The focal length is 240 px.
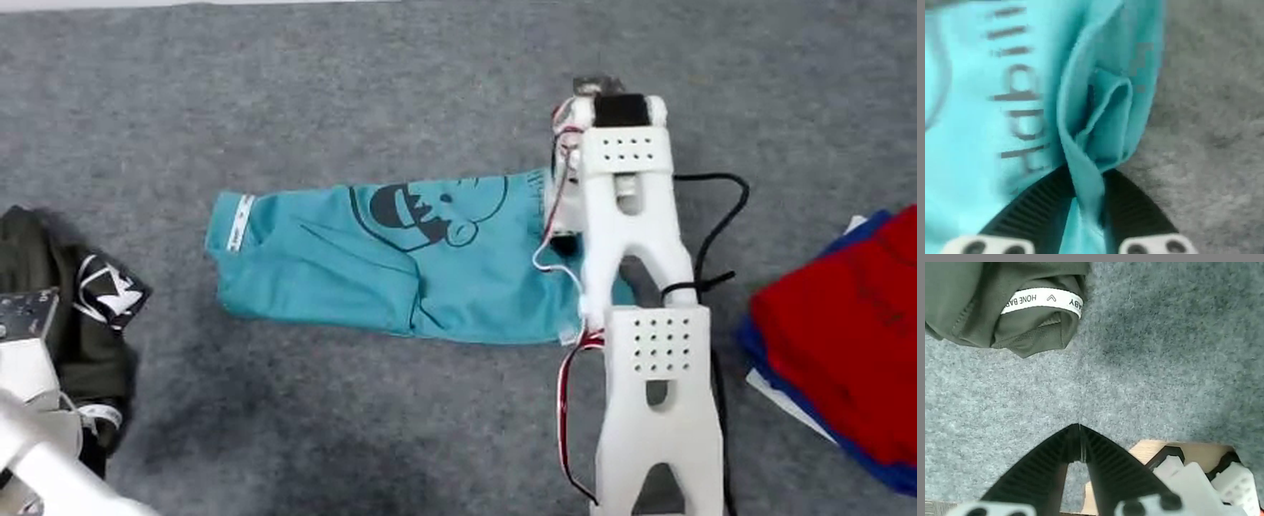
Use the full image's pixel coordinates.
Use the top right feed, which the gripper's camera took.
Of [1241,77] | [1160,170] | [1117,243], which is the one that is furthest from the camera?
[1160,170]

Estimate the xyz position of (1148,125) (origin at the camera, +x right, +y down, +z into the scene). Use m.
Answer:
(0.023, -0.001, 0.112)

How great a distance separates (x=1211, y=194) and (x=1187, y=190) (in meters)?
0.014

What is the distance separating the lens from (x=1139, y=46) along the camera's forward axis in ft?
0.298

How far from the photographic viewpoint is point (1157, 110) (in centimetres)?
10.9

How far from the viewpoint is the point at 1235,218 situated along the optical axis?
5.57 inches

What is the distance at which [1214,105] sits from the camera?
10.6 cm

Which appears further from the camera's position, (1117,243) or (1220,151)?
(1220,151)

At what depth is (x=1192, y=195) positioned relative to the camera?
133mm

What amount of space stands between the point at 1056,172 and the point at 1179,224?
84mm

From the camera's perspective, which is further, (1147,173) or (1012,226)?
(1147,173)

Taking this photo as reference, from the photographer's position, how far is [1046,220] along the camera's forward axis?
88mm

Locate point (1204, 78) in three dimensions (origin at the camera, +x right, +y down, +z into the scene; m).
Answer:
(0.044, -0.020, 0.100)

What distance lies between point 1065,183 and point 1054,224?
2.4 centimetres

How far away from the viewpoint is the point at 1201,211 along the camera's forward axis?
139 mm

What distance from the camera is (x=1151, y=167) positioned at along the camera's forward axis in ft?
0.409

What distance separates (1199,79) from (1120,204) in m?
0.061
